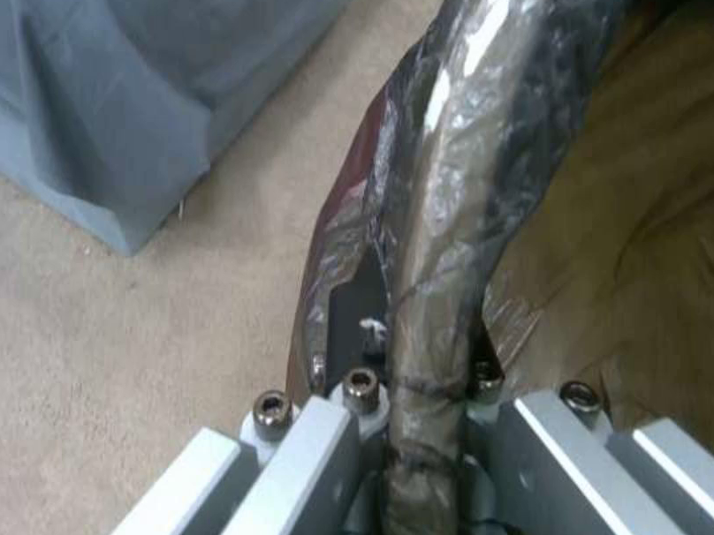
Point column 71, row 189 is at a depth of 14.8in.
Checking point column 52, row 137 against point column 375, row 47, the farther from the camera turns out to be point column 375, row 47.
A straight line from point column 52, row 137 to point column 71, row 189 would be 1.5in long.
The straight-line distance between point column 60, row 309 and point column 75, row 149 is 7.2in.
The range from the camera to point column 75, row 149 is 14.6in.
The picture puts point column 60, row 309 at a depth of 18.9in.
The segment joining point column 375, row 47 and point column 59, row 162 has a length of 22.1in.
